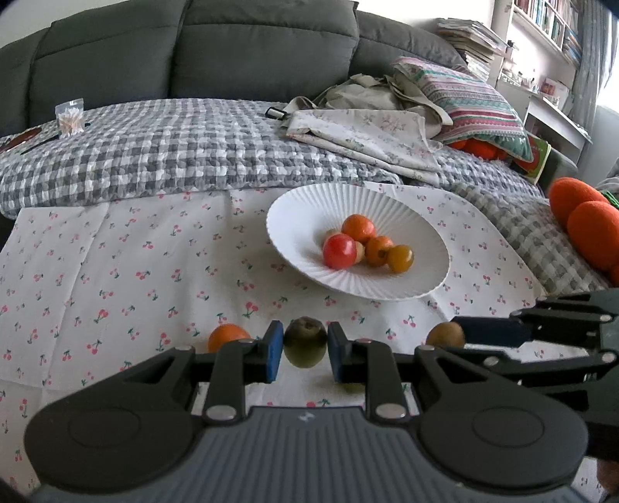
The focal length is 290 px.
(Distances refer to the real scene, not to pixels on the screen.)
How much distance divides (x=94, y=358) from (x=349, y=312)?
24.8cm

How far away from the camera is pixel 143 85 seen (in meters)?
0.671

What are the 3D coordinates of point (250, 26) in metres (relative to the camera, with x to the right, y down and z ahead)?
(-0.178, -0.740, 0.679)

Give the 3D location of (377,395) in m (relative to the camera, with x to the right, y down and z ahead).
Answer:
(0.019, 0.036, 0.069)

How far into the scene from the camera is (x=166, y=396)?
0.063 m

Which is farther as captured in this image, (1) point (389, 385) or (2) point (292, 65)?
(2) point (292, 65)

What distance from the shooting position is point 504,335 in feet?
0.461

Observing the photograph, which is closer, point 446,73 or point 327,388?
point 327,388

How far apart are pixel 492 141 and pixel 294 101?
22.14 inches

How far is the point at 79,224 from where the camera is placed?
1.043 feet

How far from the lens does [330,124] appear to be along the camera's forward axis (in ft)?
1.910

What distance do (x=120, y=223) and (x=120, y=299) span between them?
0.463 ft

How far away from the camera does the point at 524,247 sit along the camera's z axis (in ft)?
1.211

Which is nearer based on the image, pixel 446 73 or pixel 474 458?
pixel 474 458

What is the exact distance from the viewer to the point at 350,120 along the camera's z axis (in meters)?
0.600

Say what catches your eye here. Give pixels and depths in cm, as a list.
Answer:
- dark green fruit [305, 341]: 13.9 cm

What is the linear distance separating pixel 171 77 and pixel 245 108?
320mm

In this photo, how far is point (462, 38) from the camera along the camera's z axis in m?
0.833
